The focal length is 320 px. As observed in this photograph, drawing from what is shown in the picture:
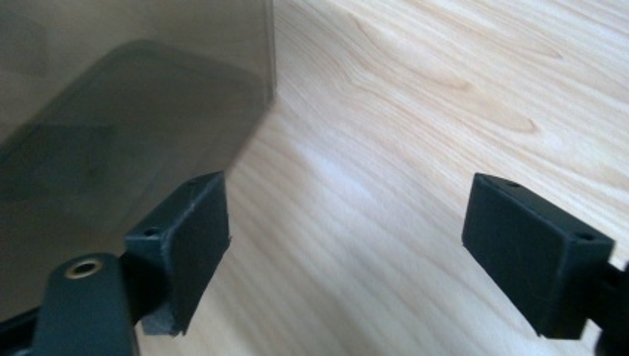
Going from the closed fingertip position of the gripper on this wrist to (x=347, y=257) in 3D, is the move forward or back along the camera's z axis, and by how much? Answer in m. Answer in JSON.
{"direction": "forward", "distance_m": 0.029}

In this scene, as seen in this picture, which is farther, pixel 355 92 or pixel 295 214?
pixel 355 92

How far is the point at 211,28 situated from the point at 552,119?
21.9cm

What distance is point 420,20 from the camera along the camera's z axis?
0.22 meters

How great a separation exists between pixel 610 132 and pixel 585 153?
0.02m

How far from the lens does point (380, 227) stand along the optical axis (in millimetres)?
147

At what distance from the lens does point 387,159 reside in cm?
16.5

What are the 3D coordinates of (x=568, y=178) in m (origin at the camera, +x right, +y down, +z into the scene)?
(0.125, 0.001, 0.156)

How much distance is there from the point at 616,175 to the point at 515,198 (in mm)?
123

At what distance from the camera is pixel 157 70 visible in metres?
0.20

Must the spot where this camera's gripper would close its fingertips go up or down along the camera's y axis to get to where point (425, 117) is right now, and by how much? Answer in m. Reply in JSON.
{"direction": "up", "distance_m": 0.039}

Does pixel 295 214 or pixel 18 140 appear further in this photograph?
pixel 18 140

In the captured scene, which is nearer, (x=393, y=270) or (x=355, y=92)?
(x=393, y=270)

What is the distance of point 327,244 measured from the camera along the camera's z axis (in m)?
0.14

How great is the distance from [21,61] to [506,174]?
304mm

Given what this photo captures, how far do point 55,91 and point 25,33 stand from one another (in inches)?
2.83

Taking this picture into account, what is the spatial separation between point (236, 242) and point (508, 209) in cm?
10.8

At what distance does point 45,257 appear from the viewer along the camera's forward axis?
0.475 feet

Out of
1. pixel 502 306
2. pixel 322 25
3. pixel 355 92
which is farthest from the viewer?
pixel 322 25

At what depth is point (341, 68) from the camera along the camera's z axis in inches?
7.84

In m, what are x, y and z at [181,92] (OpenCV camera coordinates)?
(-0.079, -0.051, 0.193)

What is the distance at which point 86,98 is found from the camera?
193mm

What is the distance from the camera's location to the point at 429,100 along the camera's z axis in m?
0.18

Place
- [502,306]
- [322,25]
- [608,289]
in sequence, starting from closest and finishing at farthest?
1. [608,289]
2. [502,306]
3. [322,25]

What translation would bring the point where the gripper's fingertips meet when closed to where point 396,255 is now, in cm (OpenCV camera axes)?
(2.7, 2.8, 2.8)

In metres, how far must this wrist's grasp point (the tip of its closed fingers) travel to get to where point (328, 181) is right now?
0.05

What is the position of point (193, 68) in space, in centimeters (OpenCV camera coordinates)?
(-7.6, -6.9, 20.3)
